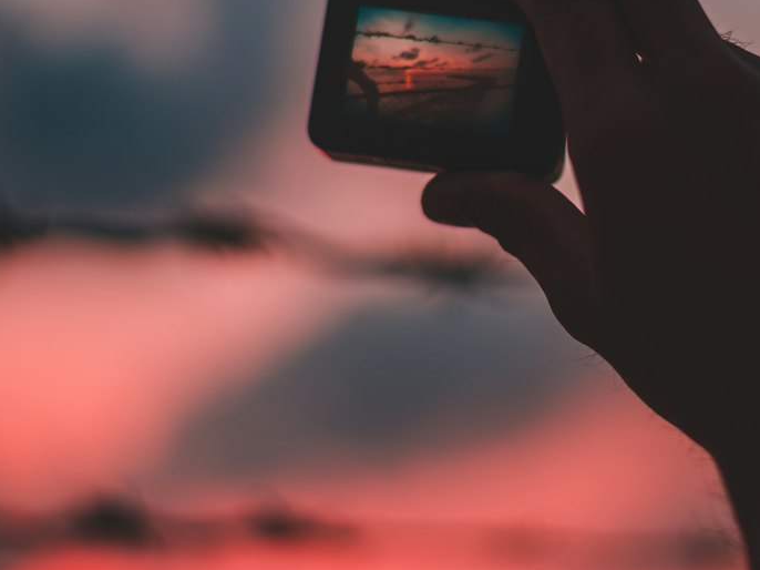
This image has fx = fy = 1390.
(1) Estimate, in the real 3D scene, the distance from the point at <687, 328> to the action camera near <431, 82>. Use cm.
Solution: 12.5 centimetres
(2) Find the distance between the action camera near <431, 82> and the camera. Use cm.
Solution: 34.8 centimetres
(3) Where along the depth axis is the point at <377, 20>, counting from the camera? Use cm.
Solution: 35.2 centimetres
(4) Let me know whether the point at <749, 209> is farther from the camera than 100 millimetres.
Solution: yep
